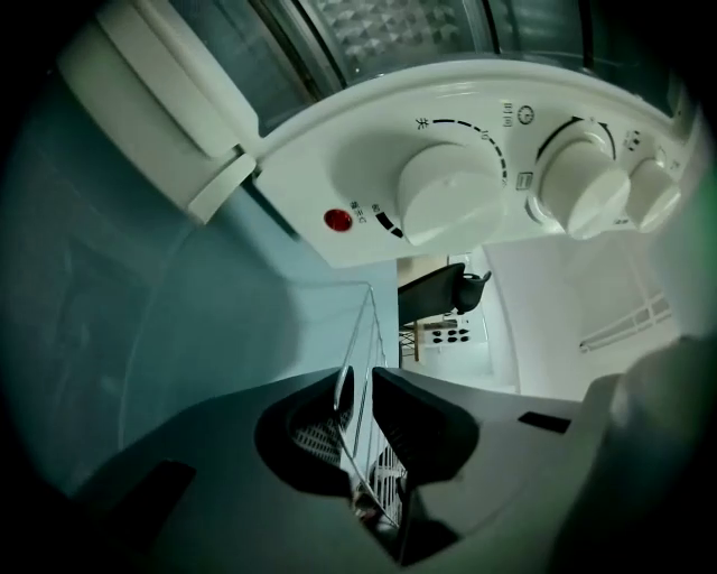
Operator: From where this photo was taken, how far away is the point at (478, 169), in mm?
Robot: 37 mm
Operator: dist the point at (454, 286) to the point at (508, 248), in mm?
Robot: 2952 mm
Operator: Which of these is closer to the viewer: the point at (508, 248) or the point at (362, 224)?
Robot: the point at (362, 224)
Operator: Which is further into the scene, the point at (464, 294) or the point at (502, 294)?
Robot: the point at (502, 294)
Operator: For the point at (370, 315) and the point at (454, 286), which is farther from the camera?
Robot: the point at (454, 286)
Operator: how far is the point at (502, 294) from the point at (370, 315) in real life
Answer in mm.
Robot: 3226 mm
